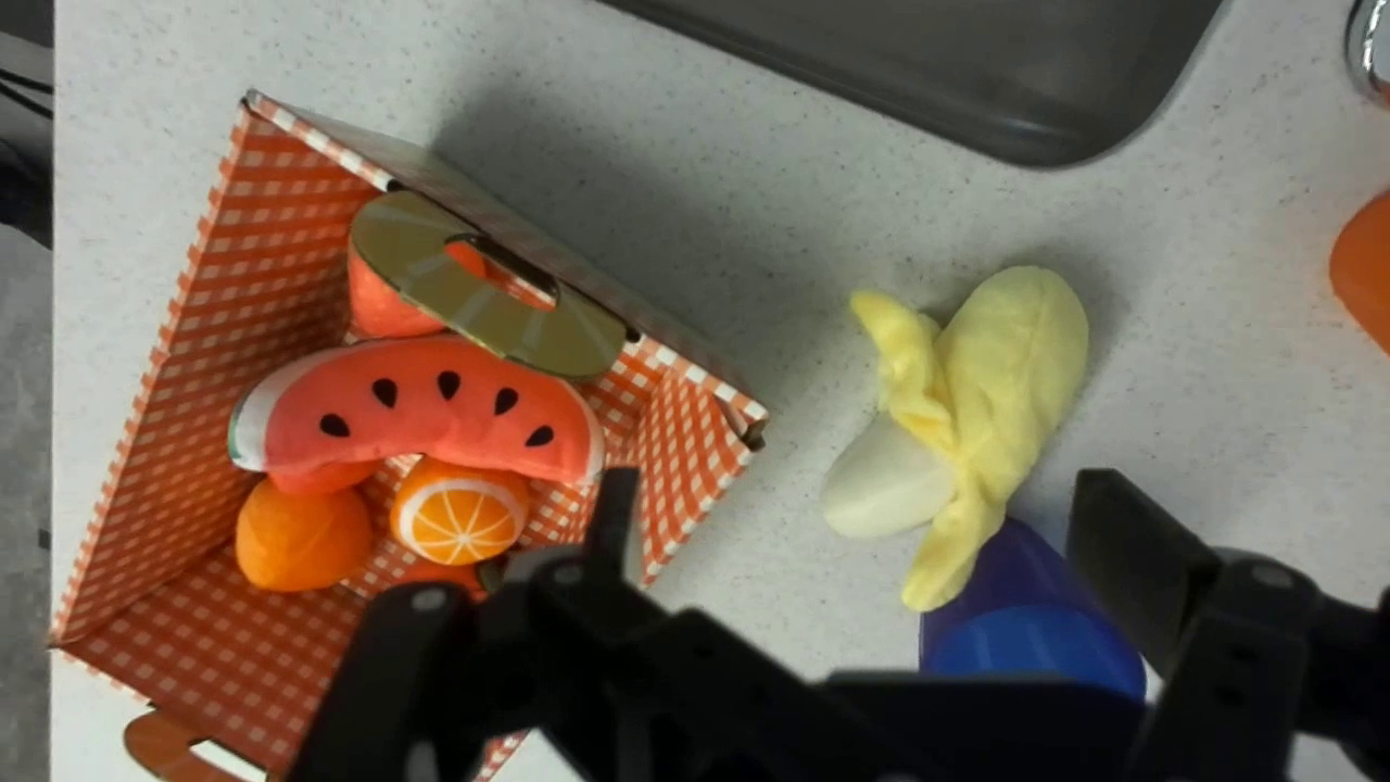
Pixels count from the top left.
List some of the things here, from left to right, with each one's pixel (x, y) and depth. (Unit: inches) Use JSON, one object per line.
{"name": "orange checkered box", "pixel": [156, 603], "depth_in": 14.0}
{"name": "plush orange fruit", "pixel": [285, 542], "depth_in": 13.8}
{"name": "orange plastic object", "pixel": [332, 477], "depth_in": 13.3}
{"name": "orange plastic object", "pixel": [377, 310], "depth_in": 11.5}
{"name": "plush watermelon slice", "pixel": [444, 398], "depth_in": 11.8}
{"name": "plush orange fruit", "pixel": [444, 513], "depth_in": 13.0}
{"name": "plush banana toy", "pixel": [969, 407], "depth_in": 10.6}
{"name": "blue plastic cup", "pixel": [1022, 609], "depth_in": 10.8}
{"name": "gray tray", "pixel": [1026, 83], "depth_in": 11.0}

